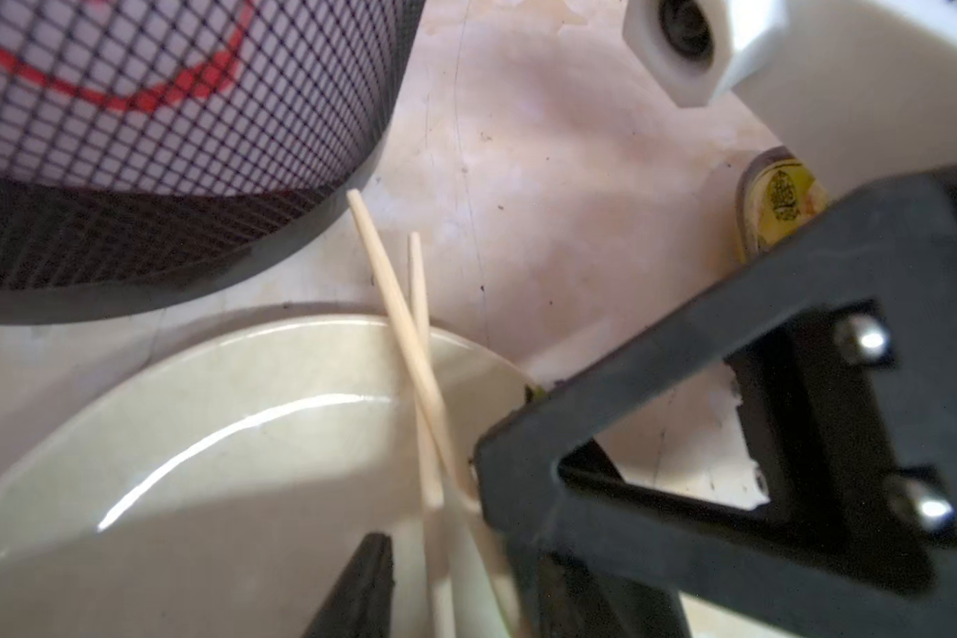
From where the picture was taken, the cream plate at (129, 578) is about 91 mm away.
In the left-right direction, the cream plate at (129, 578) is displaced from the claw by 65 mm left.
